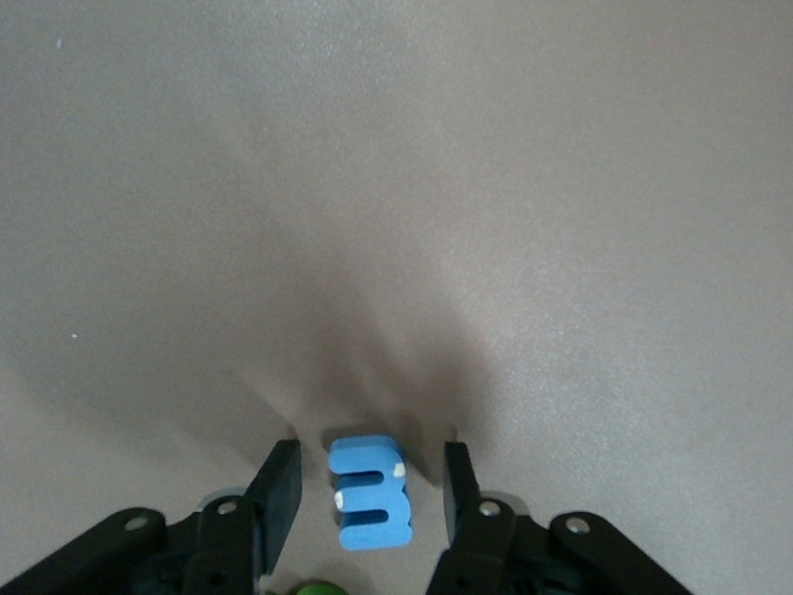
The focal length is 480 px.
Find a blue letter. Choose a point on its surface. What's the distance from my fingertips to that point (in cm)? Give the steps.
Where the fingertips would meet: pixel (370, 484), depth: about 16.4 cm
Blue letter: pixel (371, 492), depth: about 14.8 cm
Ahead = object depth - fingertip depth = 14.8 - 16.4 = -1.6 cm
Right of the fingertips: about 0.1 cm
Down from the fingertips: about -0.4 cm
Straight-line distance = sqrt(ahead^2 + right^2 + down^2) = sqrt((-1.6)^2 + 0.1^2 + (-0.4)^2) = 1.7 cm
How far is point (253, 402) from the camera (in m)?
0.151
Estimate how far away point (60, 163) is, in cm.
13.6
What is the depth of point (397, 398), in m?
0.151
